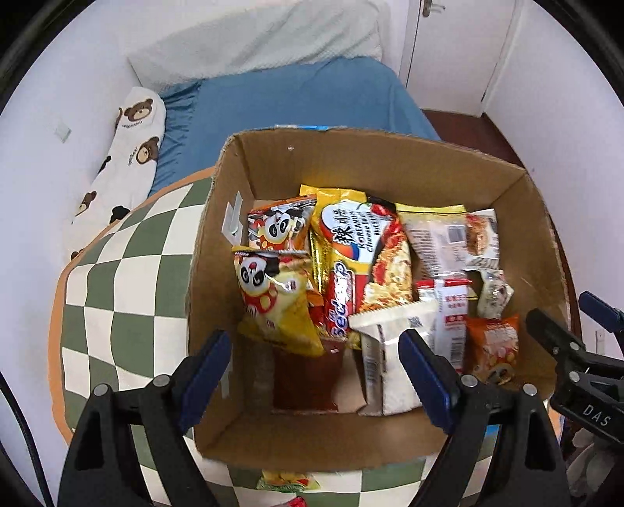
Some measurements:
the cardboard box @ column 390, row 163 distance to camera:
21 cm
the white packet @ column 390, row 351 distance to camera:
17 cm
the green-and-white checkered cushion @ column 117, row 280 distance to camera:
23 cm
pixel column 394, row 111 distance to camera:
79 cm
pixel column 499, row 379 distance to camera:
17 cm
